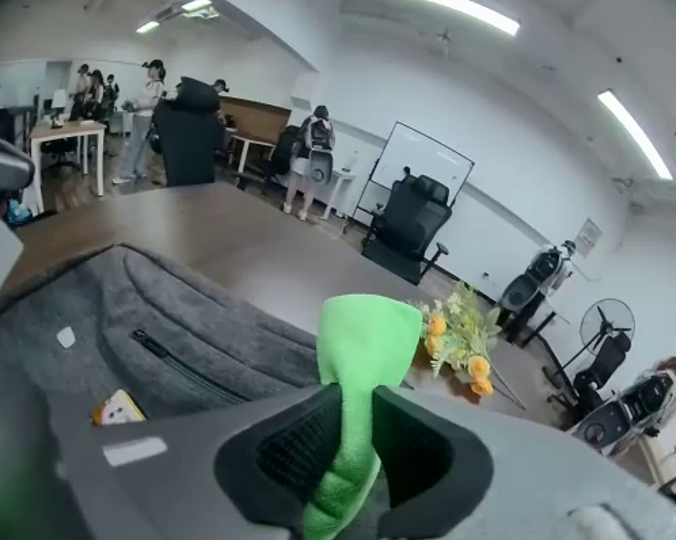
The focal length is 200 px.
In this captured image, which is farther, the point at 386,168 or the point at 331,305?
the point at 386,168

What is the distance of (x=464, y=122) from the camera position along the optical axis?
2.247 meters

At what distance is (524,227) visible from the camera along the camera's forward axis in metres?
2.370

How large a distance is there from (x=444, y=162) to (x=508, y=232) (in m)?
1.460

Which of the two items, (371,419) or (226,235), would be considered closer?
(371,419)

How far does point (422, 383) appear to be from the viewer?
0.284 meters

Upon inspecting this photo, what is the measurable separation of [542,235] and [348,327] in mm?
3804

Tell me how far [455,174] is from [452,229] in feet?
2.817

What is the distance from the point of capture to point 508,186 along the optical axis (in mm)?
2284

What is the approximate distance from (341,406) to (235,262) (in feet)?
1.137

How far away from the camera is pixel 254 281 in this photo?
1.134 ft

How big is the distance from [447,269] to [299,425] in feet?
11.550

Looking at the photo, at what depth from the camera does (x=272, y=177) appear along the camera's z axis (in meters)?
3.405

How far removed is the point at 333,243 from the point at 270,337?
43.1 centimetres

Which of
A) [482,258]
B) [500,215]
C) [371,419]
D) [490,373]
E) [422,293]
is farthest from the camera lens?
[482,258]

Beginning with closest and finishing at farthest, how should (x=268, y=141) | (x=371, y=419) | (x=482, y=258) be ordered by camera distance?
(x=371, y=419) < (x=482, y=258) < (x=268, y=141)

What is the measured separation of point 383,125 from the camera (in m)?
2.717

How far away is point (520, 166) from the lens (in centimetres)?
211.0

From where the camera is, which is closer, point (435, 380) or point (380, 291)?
point (435, 380)

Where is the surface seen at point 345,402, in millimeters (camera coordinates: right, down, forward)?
(3, 68, 93)

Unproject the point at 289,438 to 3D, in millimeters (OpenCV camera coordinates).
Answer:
(-19, 62, 62)

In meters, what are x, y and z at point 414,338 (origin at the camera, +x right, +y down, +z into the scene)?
(0.050, 0.045, 0.123)

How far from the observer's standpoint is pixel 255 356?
17.5 centimetres
